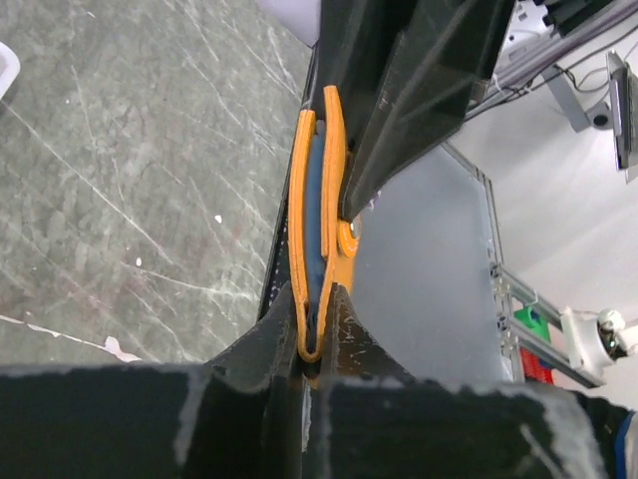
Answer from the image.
Prompt: depth check: the surface at (x=543, y=155) beyond the surface at (x=550, y=306)?
Response: Yep.

Prompt: depth from camera for the surface at (x=323, y=31)
Response: The depth is 147 millimeters.

Prompt: Give me the depth of the surface at (x=434, y=89).
Response: Somewhere near 160 millimeters.

Prompt: How far is the surface at (x=587, y=284) from me, looking through this camera?
Response: It's 1853 millimeters away.

